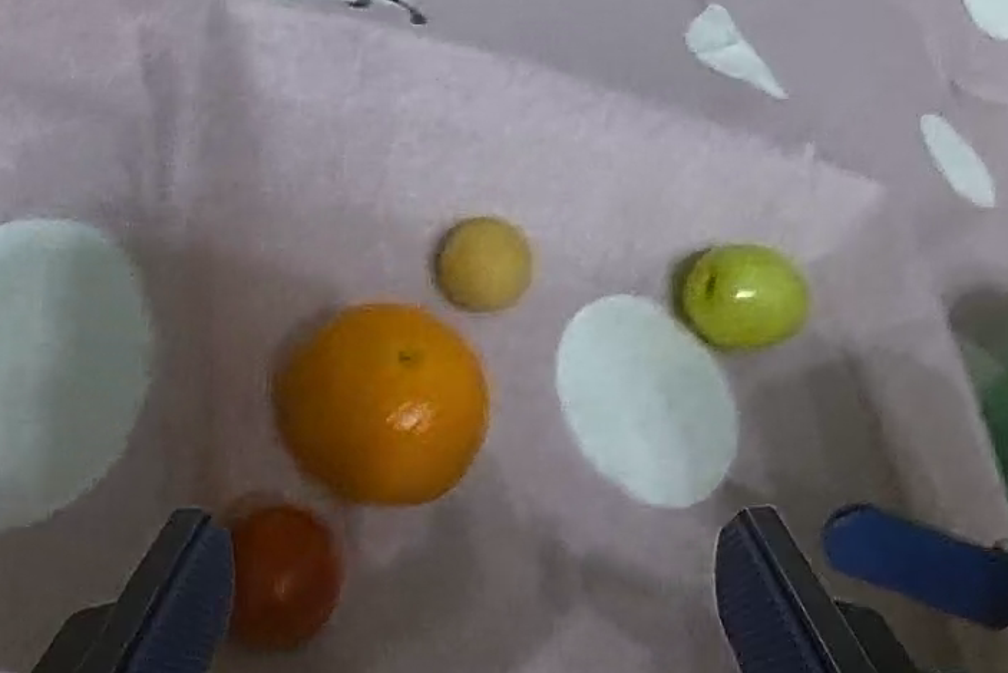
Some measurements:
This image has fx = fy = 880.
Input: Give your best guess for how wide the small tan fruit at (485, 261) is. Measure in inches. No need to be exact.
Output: About 1 inch, judging by the image.
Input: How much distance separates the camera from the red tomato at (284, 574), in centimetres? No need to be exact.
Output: Looks like 17 centimetres.
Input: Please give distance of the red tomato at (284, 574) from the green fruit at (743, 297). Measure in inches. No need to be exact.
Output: Roughly 7 inches.
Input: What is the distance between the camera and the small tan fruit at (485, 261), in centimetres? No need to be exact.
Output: That's 24 centimetres.
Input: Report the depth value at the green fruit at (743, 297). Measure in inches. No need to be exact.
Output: I'd say 11 inches.
